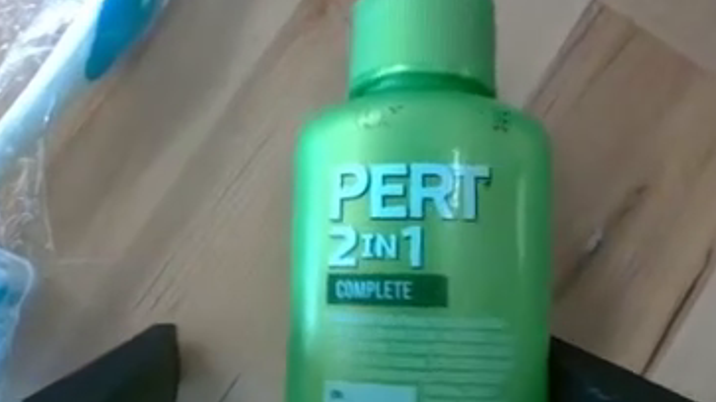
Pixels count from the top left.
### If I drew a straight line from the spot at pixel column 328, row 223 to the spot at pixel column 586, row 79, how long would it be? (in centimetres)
5.5 centimetres

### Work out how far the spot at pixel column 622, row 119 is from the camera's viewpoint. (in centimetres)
11.1 centimetres

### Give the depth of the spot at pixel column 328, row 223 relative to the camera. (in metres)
0.084 metres

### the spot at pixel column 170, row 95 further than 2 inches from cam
Yes

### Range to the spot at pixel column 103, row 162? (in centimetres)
9.8 centimetres

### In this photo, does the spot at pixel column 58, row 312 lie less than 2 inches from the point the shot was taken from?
No

